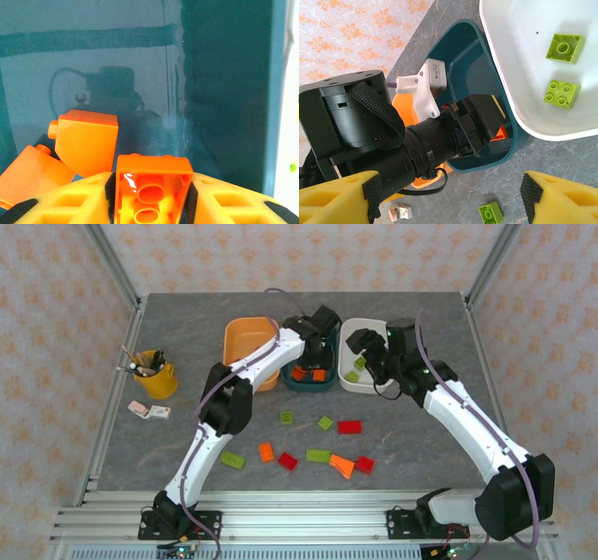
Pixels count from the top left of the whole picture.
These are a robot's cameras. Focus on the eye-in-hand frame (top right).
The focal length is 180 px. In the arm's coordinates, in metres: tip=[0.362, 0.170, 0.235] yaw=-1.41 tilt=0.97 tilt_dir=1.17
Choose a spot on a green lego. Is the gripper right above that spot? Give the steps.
Green lego: pixel (490, 214)
Spot straight below the gripper: (583, 138)
Gap right in the image ~ -0.129 m
Gap up in the image ~ -0.144 m
Image right, in the arm's axes = (cos(yaw), sin(yaw)) = (cos(-1.41), sin(-1.41)) = (0.160, -0.987)
Image up, in the arm's axes = (-sin(yaw), cos(yaw)) = (0.987, 0.160)
Move = gap right * image right + gap up * image up = -0.129 * (0.160, -0.987) + (-0.144) * (0.987, 0.160) = (-0.163, 0.104) m
Target = tip + move = (0.362, 0.170) + (-0.163, 0.104) = (0.199, 0.274) m
Length of the move = sqrt((-0.163)**2 + 0.104**2) = 0.193 m
Lined up (within 0.02 m)? 0.193 >= 0.02, so no
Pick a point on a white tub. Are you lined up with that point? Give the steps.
White tub: pixel (523, 56)
Spot straight below the gripper: (583, 138)
Gap right in the image ~ -0.075 m
Gap up in the image ~ 0.121 m
Image right, in the arm's axes = (cos(yaw), sin(yaw)) = (cos(-1.41), sin(-1.41)) = (0.160, -0.987)
Image up, in the arm's axes = (-sin(yaw), cos(yaw)) = (0.987, 0.160)
Move = gap right * image right + gap up * image up = -0.075 * (0.160, -0.987) + 0.121 * (0.987, 0.160) = (0.107, 0.093) m
Target = tip + move = (0.362, 0.170) + (0.107, 0.093) = (0.469, 0.263) m
Length of the move = sqrt(0.107**2 + 0.093**2) = 0.142 m
Lined up (within 0.02 m)? 0.142 >= 0.02, so no
